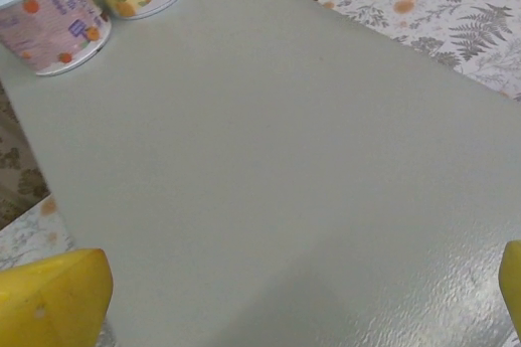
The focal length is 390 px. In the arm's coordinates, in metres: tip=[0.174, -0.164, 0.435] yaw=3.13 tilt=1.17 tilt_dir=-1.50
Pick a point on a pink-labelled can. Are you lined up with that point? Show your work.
Pink-labelled can: pixel (30, 0)
Where the gripper would land if lowered straight down: (344, 332)
Error right in the picture ≈ -0.182 m
Error up in the picture ≈ 0.194 m
Picture right, in the arm's axes = (cos(yaw), sin(yaw)) = (cos(3.13), sin(3.13)) = (-1.000, 0.012)
Picture up, in the arm's axes = (-sin(yaw), cos(yaw)) = (-0.012, -1.000)
Move = error right × picture right + error up × picture up = -0.182 × (-1.000, 0.012) + 0.194 × (-0.012, -1.000) = (0.180, -0.196) m
New position = tip + move = (0.174, -0.164) + (0.180, -0.196) = (0.354, -0.360) m
Length of the move = √(0.180² + (-0.196)²) = 0.266 m
Lined up (within 0.02 m)? 0.266 ≥ 0.02, so no
